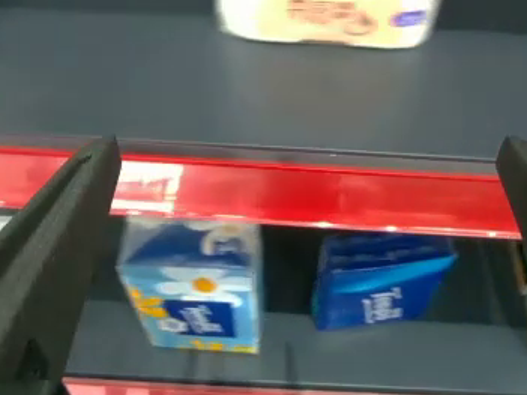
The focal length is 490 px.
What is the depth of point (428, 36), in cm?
36.7
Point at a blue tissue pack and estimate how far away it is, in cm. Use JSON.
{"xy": [382, 269], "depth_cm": 52.5}
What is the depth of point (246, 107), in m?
0.315
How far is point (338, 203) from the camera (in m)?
0.299
